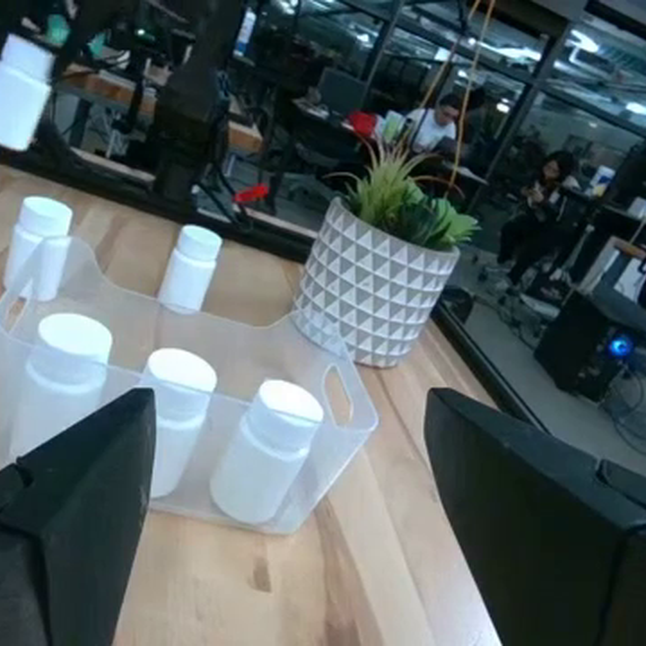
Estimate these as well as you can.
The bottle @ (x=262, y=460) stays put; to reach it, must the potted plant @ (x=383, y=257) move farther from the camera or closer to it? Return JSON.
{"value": "closer"}
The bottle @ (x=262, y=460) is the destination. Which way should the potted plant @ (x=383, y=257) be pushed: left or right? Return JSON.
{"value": "left"}
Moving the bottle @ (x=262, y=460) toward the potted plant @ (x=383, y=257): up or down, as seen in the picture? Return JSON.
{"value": "up"}
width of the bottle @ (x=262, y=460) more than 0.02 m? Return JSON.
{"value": true}
